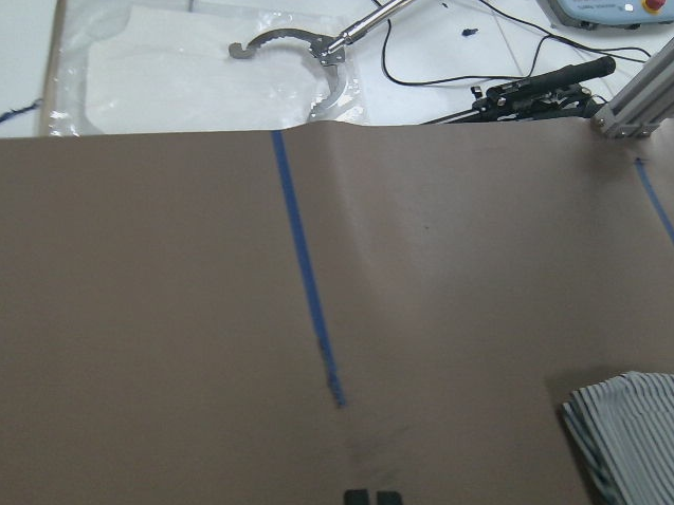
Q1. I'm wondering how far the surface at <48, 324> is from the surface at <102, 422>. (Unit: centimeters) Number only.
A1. 8.2

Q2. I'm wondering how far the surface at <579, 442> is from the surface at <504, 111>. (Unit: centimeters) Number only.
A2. 41.5

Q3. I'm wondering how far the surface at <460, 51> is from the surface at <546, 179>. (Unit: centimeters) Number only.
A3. 31.2

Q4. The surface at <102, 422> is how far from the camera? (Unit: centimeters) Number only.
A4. 33.6

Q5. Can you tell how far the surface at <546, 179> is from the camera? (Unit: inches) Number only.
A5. 20.2

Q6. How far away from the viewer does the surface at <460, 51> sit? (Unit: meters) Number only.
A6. 0.730

